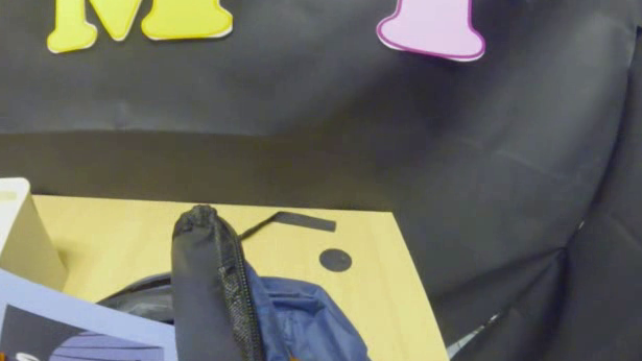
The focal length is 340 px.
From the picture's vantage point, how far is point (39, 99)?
50.3 cm

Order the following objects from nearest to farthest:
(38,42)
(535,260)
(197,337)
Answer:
(197,337) → (38,42) → (535,260)

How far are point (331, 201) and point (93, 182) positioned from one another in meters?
0.50

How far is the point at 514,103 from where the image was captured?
1.741 feet

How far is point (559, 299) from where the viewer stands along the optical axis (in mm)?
630

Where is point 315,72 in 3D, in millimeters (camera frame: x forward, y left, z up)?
(517, 3, 193)

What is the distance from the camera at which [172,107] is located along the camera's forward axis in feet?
1.77

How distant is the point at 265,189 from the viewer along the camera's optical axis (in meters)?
0.65

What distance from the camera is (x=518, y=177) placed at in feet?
1.96

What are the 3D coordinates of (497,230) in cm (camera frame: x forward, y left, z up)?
(65.9, -37.7, -9.9)

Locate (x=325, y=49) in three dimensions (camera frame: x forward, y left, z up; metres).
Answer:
(0.499, -0.013, 0.231)

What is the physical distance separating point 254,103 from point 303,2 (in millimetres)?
204

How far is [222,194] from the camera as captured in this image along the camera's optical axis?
0.66 metres

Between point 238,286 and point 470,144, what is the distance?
1.787 feet

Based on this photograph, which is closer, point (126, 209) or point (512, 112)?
point (512, 112)

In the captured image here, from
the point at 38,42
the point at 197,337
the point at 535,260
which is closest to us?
the point at 197,337

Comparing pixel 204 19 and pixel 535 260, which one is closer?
pixel 204 19

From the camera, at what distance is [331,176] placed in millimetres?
636

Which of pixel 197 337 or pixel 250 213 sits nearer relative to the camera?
pixel 197 337

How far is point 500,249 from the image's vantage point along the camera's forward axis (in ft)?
2.24

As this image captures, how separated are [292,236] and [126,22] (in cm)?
52.6

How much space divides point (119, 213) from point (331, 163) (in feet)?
1.44

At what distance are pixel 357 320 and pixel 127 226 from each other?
46.4cm
